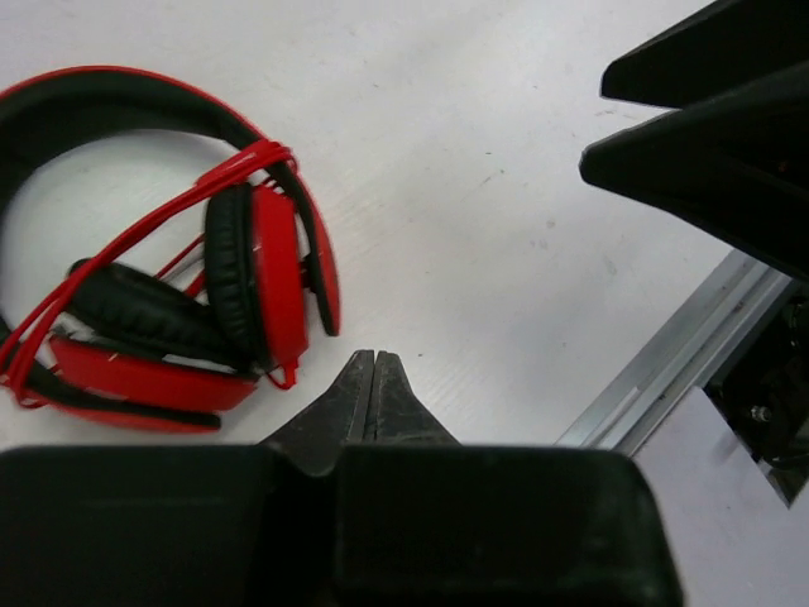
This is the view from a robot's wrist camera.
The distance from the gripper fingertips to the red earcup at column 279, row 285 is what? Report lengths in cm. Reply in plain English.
7 cm in a straight line.
